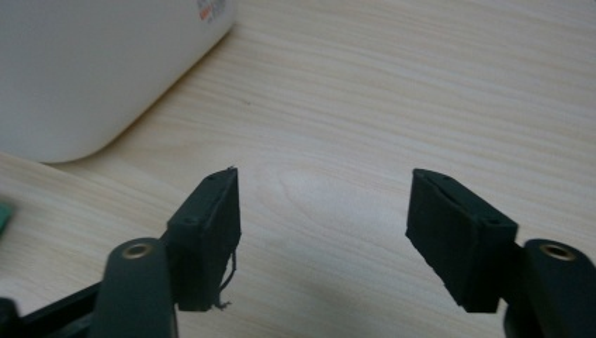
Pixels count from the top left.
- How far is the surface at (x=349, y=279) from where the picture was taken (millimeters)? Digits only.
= 139
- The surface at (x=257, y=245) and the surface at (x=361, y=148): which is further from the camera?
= surface at (x=361, y=148)
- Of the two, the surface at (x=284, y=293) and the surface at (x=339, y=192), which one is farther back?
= surface at (x=339, y=192)
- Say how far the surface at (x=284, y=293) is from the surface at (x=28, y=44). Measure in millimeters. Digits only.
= 133
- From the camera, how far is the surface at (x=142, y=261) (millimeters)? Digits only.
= 60
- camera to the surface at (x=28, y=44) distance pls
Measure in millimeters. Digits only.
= 104
